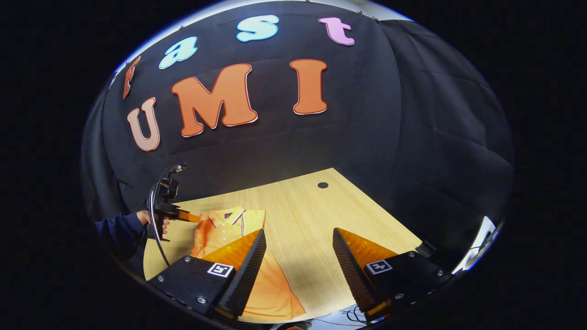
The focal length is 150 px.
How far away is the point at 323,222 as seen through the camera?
49.6cm

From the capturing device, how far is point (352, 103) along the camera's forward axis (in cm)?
65.4

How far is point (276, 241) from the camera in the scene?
0.435 meters

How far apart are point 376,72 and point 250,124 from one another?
0.701m

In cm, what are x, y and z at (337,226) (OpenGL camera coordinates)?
(15.4, -23.2, -47.0)

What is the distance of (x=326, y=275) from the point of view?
0.967 ft

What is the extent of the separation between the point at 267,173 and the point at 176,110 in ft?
1.919

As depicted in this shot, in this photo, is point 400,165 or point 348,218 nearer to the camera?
point 348,218

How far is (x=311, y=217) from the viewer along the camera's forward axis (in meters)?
0.534

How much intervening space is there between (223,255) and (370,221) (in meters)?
0.518

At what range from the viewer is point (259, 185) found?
31.00 inches

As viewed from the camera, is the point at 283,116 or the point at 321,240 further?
the point at 283,116

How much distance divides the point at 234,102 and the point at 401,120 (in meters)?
0.769

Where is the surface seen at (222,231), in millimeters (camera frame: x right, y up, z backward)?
(-276, -273, -470)

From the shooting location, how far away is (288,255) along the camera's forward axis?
0.377 m

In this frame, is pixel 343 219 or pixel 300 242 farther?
pixel 343 219

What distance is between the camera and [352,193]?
25.08 inches

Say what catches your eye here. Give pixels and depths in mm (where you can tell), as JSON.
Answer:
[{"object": "table", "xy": [312, 206], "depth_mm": 591}, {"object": "dark-sleeved forearm", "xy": [114, 229]}]
